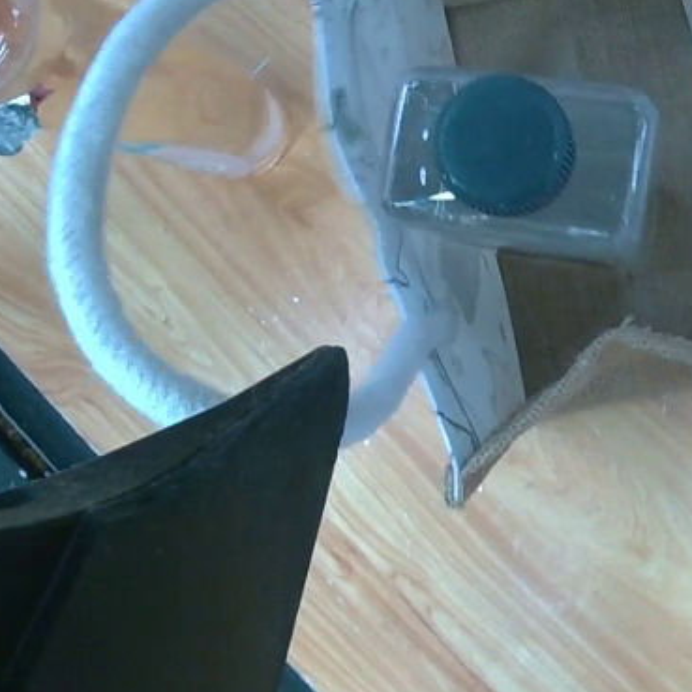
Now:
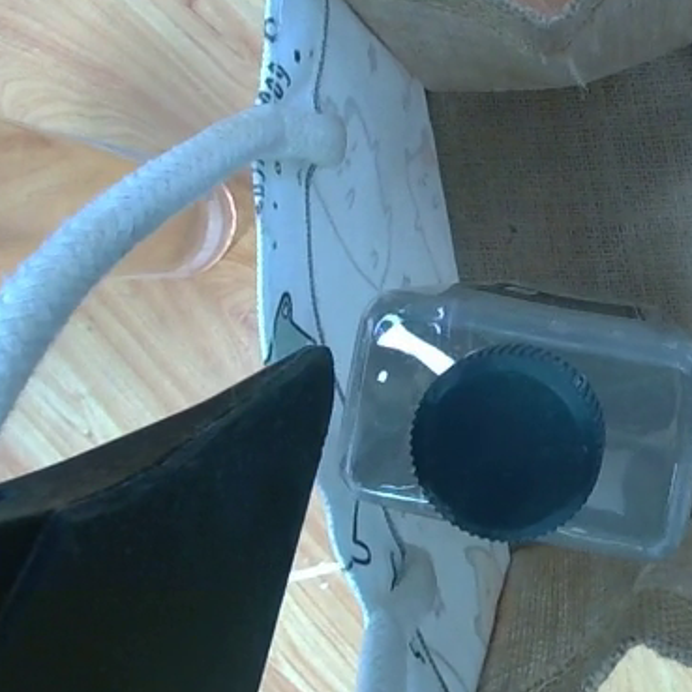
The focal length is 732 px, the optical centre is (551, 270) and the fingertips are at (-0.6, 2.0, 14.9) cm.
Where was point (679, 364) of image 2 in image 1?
[634, 102]
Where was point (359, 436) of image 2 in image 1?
[393, 171]
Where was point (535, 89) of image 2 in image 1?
out of view
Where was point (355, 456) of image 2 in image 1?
[391, 185]
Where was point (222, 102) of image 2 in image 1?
[276, 34]
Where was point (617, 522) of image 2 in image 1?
[588, 216]
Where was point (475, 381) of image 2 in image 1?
[478, 92]
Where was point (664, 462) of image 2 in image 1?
[624, 171]
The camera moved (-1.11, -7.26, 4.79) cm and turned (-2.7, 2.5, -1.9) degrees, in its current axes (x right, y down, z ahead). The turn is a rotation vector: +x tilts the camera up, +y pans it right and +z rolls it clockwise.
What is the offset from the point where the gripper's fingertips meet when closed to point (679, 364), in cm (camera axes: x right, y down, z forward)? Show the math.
Match in image 1: (634, 102)
Lens distortion: small
Without the rotation = (634, 102) rotated by (2.7, -2.5, 1.9) degrees = (609, 68)
Parallax in y = 68 - 364 = -296 px
Pixels from centre = 68 - 270 = -202 px
Depth = (focal length * move down - pixels from centre * move ahead) / parallax = (732 * (-7.26) - (-202) * 4.79) / (-296) = (-5314.32 - (-967.58)) / (-296) = -4346.74 / (-296) = 14.7 cm
Right of the camera = (x - centre x) * depth / focal length = (679 - 551) * 14.7 / 732 = 2.6 cm
Down from the camera = (y - centre y) * depth / focal length = (364 - 270) * 14.7 / 732 = 1.9 cm
Offset = (right, down, depth) - fingertips = (2.6, 1.9, 14.7) - (-0.6, 2.0, 14.9) = (3.2, -0.1, -0.2) cm
Between the fingers? maybe
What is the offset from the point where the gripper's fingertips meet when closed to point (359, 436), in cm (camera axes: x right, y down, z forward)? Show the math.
Match in image 1: (393, 171)
Lens distortion: small
Without the rotation = (393, 171) rotated by (2.7, -2.5, 1.9) degrees = (362, 129)
Parallax in y = 129 - 436 = -307 px
Pixels from centre = 129 - 270 = -141 px
Depth = (focal length * move down - pixels from centre * move ahead) / parallax = (732 * (-7.26) - (-141) * 4.79) / (-307) = (-5314.32 - (-675.39)) / (-307) = -4638.93 / (-307) = 15.1 cm
Right of the camera = (x - centre x) * depth / focal length = (359 - 551) * 15.1 / 732 = -4.0 cm
Down from the camera = (y - centre y) * depth / focal length = (436 - 270) * 15.1 / 732 = 3.4 cm
Offset = (right, down, depth) - fingertips = (-4.0, 3.4, 15.1) - (-0.6, 2.0, 14.9) = (-3.4, 1.4, 0.2) cm
Between the fingers? maybe
